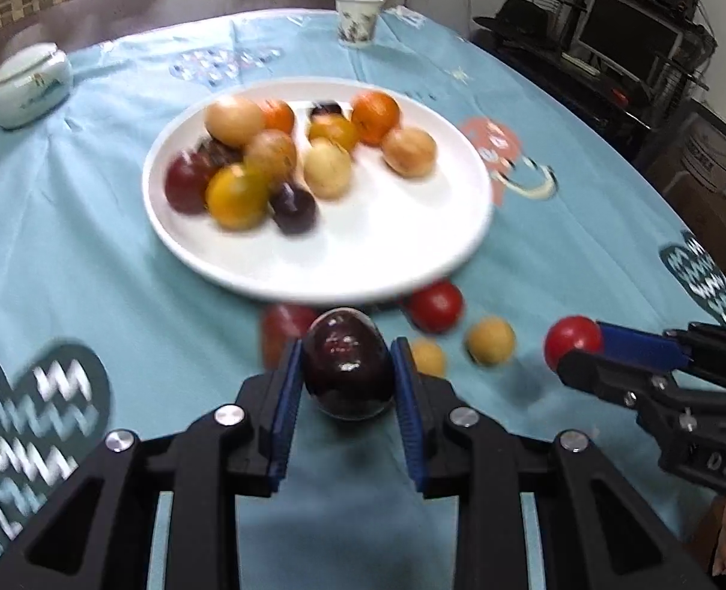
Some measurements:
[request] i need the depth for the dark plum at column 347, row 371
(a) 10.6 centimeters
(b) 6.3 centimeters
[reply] a
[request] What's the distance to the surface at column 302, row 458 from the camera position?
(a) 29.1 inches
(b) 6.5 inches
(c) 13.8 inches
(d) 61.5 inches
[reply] b
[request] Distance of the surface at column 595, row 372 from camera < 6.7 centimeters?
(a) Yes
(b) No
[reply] b
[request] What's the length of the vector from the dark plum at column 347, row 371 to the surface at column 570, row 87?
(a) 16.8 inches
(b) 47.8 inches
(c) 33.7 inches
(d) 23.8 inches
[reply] b
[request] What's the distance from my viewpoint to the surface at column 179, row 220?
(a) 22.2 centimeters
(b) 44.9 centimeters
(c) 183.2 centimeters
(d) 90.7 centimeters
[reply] a
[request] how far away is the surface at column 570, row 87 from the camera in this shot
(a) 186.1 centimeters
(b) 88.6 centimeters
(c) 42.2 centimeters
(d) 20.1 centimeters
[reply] b
